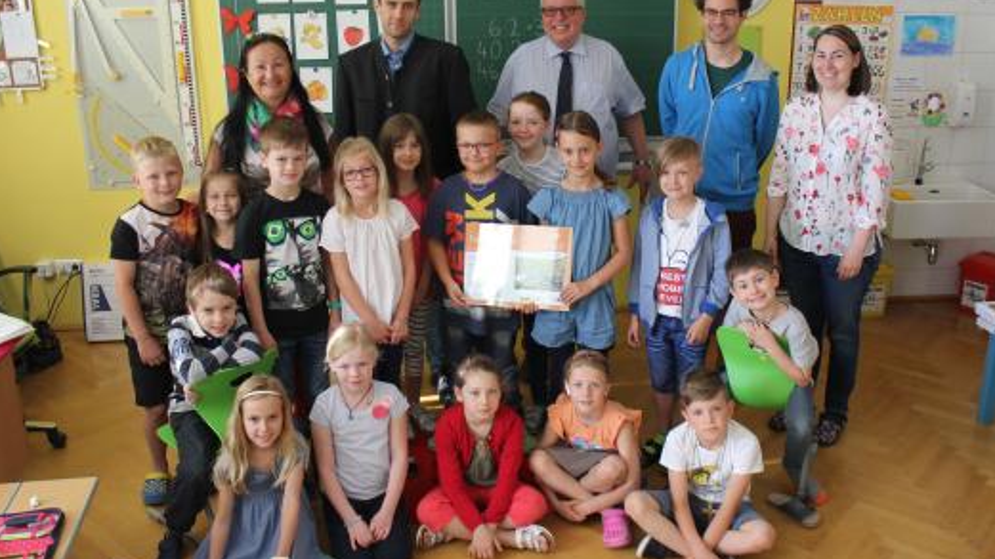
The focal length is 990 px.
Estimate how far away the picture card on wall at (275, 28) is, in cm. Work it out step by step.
Endpoints: (257, 29), (292, 29)
Actual span ≈ 17.1 cm
Span in pixels = 292 − 257 = 35 px
Depth = focal length × actual span ÷ span in pixels = 990 × 17.1 ÷ 35 = 483.7 cm
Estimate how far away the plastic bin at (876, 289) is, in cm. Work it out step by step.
Endpoints: (888, 262), (871, 316)
Actual span ≈ 31.8 cm
Span in pixels = √((888 − 871)² + (316 − 262)²) = 57 px
Depth = focal length × actual span ÷ span in pixels = 990 × 31.8 ÷ 57 = 552.3 cm
